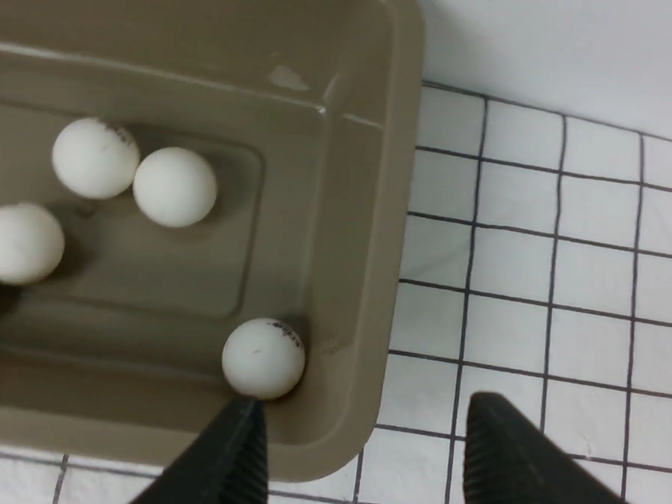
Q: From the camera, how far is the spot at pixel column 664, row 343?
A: Somewhere near 381 millimetres.
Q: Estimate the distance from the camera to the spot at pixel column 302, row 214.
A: The camera is 371 millimetres from the spot at pixel column 302, row 214.
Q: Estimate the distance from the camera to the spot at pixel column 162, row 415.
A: I'd estimate 275 millimetres.
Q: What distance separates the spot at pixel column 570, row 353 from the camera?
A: The camera is 373 millimetres from the spot at pixel column 570, row 353.
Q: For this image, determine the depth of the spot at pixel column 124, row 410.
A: About 274 millimetres from the camera.
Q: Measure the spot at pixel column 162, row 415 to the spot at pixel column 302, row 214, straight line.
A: 140 millimetres
